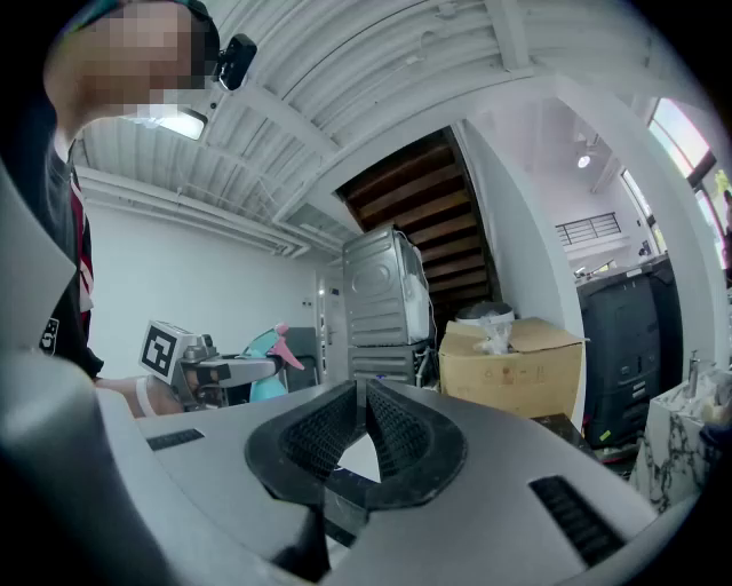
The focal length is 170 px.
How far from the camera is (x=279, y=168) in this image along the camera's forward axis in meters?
1.471

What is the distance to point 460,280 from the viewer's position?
227.7 cm

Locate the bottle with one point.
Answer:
(273, 353)

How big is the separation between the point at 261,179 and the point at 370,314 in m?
1.835

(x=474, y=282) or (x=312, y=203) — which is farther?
(x=474, y=282)

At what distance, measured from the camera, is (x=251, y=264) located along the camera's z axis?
212.1 centimetres

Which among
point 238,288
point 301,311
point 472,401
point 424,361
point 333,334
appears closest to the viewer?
point 472,401

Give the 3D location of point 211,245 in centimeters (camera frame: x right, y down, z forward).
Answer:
(-194.0, -58.1, 170.7)

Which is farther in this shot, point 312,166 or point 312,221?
point 312,221

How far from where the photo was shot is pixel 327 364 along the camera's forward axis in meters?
2.692

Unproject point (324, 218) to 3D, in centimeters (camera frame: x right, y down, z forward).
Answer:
(-58.3, -104.4, 230.4)

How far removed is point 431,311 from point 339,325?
212.5cm

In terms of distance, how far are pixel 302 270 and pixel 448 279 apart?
233.3 centimetres

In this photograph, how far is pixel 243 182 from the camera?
1503 mm

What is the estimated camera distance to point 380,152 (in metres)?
1.261

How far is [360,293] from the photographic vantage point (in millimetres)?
1266

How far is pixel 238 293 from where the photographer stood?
6.275 feet

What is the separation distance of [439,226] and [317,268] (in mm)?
2152
